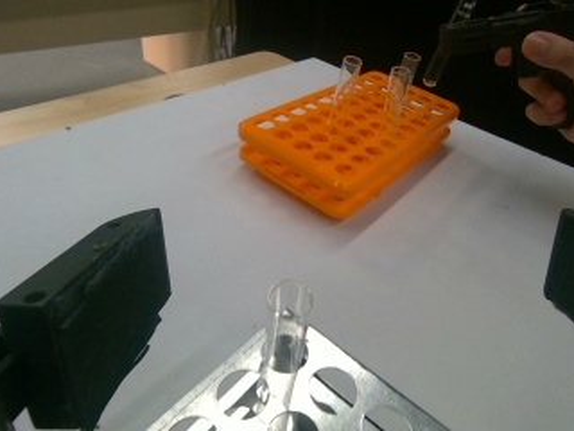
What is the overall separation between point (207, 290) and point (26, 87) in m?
2.03

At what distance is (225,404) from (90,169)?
28.1 cm

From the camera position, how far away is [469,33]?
0.33 meters

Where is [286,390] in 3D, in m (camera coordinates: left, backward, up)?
(0.000, -0.144, -0.065)

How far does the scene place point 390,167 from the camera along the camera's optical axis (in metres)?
0.34

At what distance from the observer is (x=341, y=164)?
1.036 feet

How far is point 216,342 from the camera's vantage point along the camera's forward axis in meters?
0.24

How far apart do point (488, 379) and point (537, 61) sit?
0.818ft

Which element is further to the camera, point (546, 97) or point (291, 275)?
point (546, 97)

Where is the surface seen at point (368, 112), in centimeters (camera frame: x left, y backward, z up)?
(-8.6, -40.5, 10.9)

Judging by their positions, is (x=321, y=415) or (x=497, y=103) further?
(x=497, y=103)

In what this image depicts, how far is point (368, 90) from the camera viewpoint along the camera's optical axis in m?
0.44

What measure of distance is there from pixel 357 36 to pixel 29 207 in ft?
3.88

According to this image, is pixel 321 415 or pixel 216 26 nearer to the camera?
pixel 321 415

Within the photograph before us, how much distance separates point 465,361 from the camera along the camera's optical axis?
24.2cm

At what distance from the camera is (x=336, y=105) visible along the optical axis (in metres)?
0.33

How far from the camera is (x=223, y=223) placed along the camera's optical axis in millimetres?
317

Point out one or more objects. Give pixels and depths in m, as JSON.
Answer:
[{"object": "metal rack", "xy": [357, 404], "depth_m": 0.142}]
